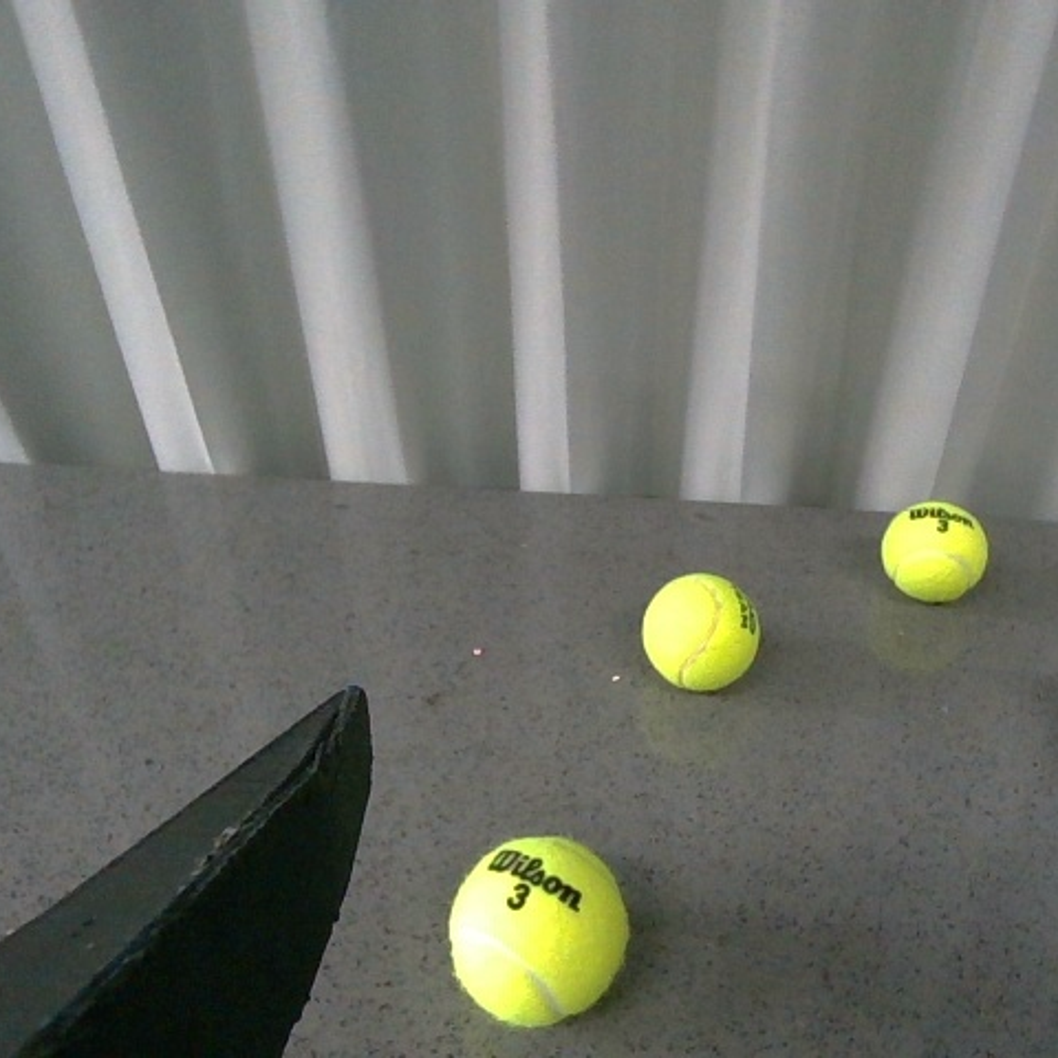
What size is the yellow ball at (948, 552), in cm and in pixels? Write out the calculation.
Actual size ≈ 6.7 cm
Edges: (882, 552), (986, 552)
Size in the image = 986 - 882 = 104 px
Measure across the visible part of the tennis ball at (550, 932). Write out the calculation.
Actual size ≈ 6.6 cm
Edges: (450, 932), (627, 932)
Size in the image = 627 - 450 = 177 px
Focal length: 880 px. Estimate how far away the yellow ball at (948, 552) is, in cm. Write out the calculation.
Distance from the camera = focal length · actual size / size in the image = 880 · 6.7 / 104 = 56.7 cm
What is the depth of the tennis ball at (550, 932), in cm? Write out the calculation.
Distance from the camera = focal length · actual size / size in the image = 880 · 6.6 / 177 = 32.8 cm
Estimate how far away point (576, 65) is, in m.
0.542
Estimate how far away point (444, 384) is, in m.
0.698
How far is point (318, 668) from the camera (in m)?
0.512
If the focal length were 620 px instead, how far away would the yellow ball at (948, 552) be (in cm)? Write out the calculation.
Distance from the camera = focal length · actual size / size in the image = 620 · 6.7 / 104 = 39.9 cm
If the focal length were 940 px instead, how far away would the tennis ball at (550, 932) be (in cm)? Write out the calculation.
Distance from the camera = focal length · actual size / size in the image = 940 · 6.6 / 177 = 35.1 cm
